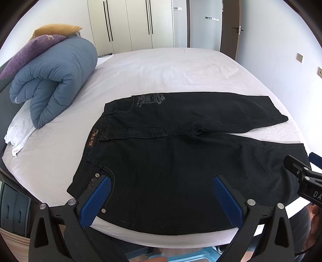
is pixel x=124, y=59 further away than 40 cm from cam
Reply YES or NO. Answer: YES
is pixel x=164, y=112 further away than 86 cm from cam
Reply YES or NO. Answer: NO
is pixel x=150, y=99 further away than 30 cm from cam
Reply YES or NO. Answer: YES
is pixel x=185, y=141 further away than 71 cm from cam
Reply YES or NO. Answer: NO
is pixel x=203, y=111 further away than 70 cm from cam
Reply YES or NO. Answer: NO
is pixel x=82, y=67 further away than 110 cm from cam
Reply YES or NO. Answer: NO
